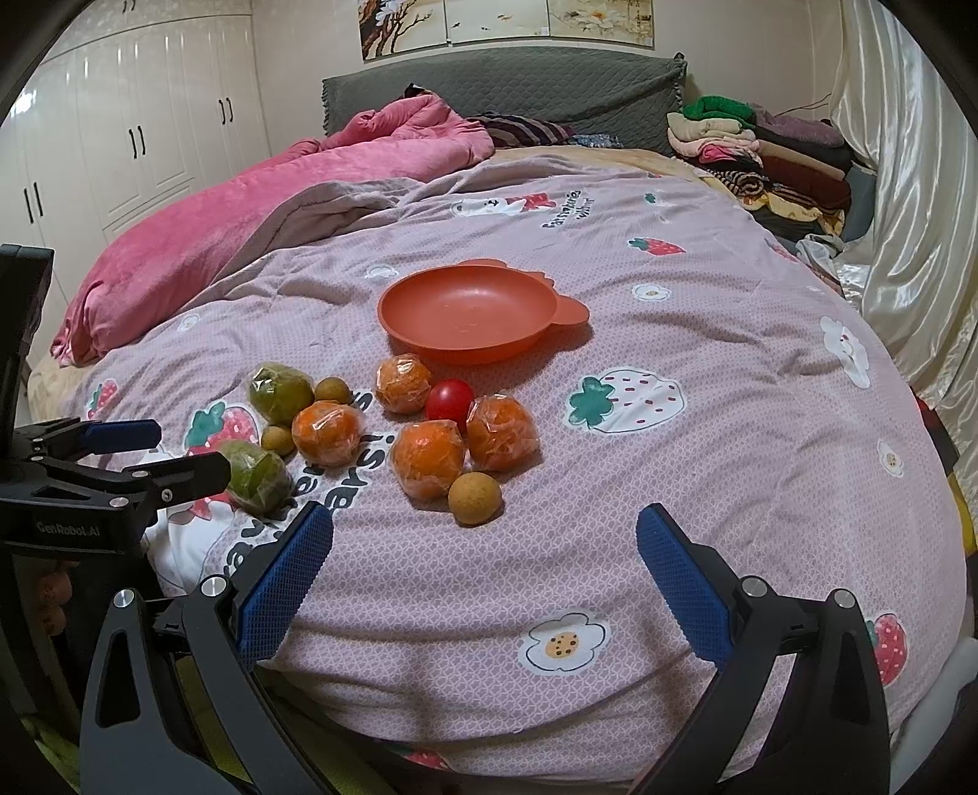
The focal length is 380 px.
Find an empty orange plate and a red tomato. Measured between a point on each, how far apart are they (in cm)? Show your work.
Empty orange plate: pixel (471, 312), depth ≈ 30.1 cm
Red tomato: pixel (450, 399), depth ≈ 21.5 cm
Offset in the image plane ≈ 7.2 cm
Depth offset = 30.1 - 21.5 = 8.6 cm
Straight-line distance = sqrt(offset in the image plane^2 + depth offset^2) = sqrt(7.2^2 + 8.6^2) = 11.2 cm
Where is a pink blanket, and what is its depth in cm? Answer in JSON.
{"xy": [204, 226], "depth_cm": 39.0}
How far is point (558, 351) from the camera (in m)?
0.249
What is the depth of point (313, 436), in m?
0.198
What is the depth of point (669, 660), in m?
0.115
